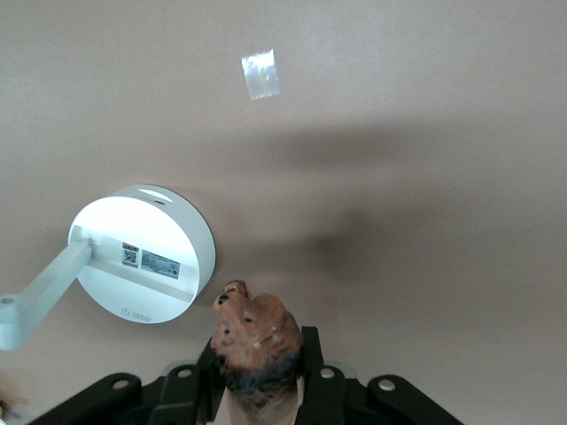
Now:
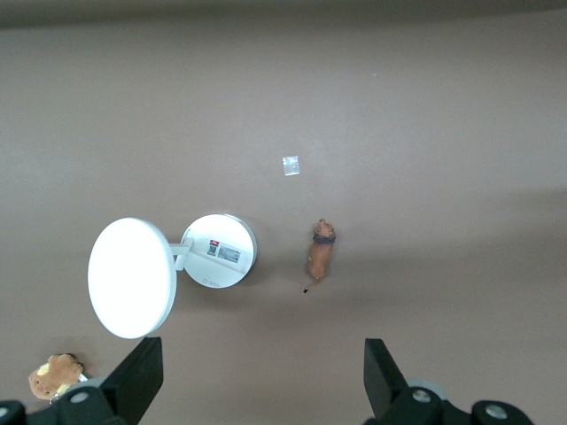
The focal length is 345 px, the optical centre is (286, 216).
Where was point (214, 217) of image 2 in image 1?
[120, 201]
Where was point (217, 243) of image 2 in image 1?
[135, 249]
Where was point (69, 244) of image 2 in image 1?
out of view
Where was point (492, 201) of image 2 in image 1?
out of view
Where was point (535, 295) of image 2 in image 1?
out of view
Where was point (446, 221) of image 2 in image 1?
out of view
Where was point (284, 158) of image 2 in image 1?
[246, 61]
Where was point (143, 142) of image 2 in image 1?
out of view
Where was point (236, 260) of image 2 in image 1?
[174, 275]
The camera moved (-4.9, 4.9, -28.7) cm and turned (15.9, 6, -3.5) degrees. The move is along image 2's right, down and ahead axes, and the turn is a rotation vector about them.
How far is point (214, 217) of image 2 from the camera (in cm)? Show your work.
In image 1: (120, 201)
Lens distortion: small
Without the rotation = (120, 201) rotated by (-15.9, -6, 3.5) degrees = (66, 288)
Shift in x = 66 - 214 = -148 px
Pixels from centre = 66 - 286 = -220 px
Depth = (focal length * move right - pixels from centre * move ahead) / shift = (345 * (-4.9) - (-220) * (-28.7)) / (-148) = (-1690.5 - 6314) / (-148) = -8004.5 / (-148) = 54.1 cm
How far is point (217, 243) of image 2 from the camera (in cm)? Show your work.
In image 1: (135, 249)
Lens distortion: small
Without the rotation = (135, 249) rotated by (-15.9, -6, 3.5) degrees = (72, 344)
Shift in x = 72 - 217 = -145 px
Pixels from centre = 72 - 286 = -214 px
Depth = (focal length * move right - pixels from centre * move ahead) / shift = (345 * (-4.9) - (-214) * (-28.7)) / (-145) = (-1690.5 - 6141.8) / (-145) = -7832.3 / (-145) = 54.0 cm
